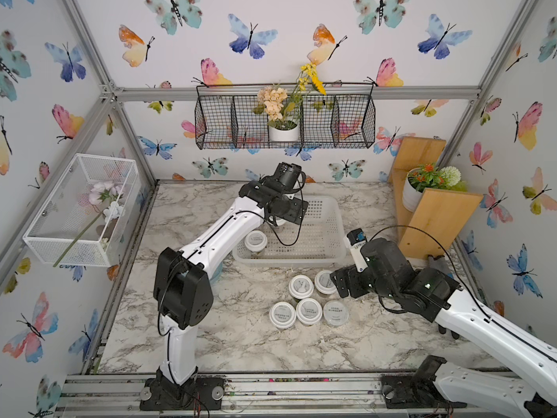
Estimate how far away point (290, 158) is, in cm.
117.8
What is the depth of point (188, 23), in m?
0.82
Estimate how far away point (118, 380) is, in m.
0.78
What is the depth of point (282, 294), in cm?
92.4
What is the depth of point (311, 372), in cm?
79.9
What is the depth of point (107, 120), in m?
0.98
